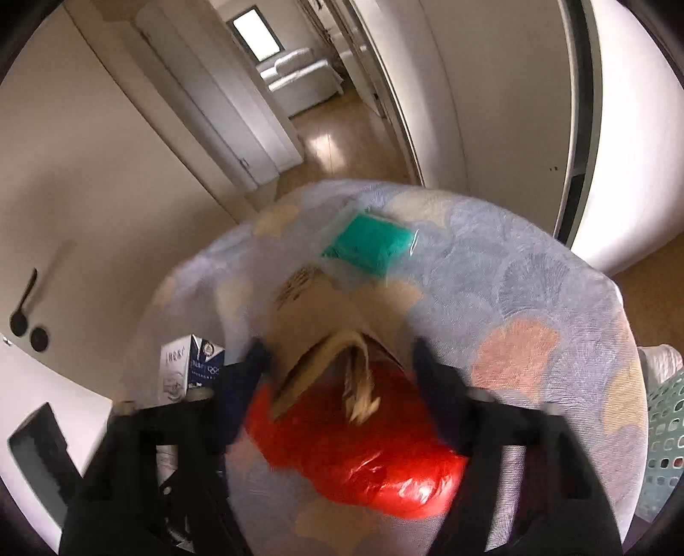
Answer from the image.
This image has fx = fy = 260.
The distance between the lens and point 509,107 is 381 mm.
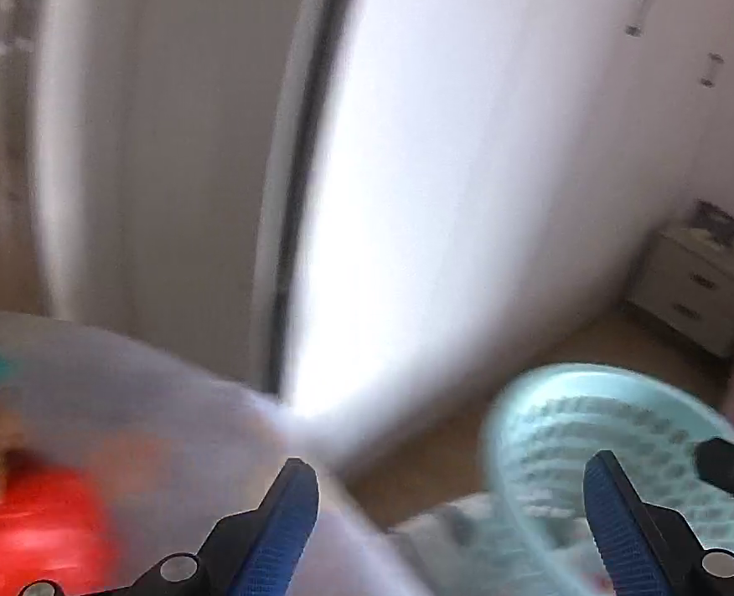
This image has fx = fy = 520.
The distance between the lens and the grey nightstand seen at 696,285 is 1679 mm.
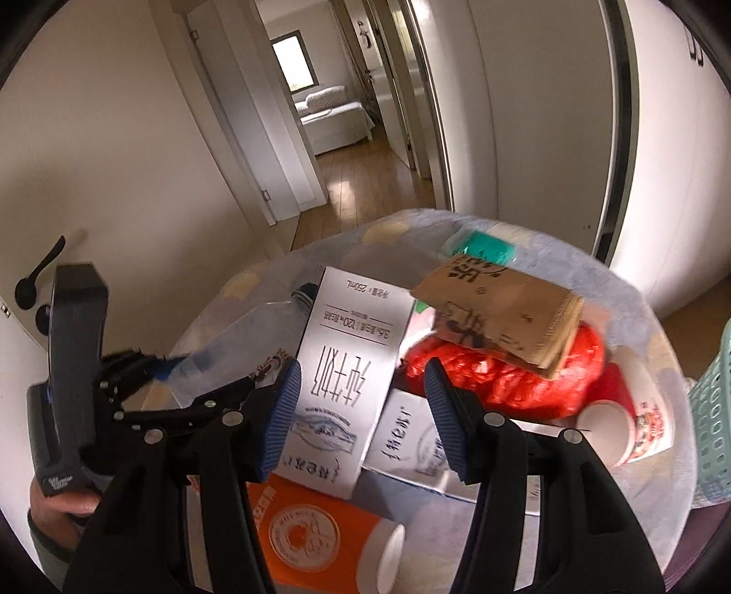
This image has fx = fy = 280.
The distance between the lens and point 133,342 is 438 mm.
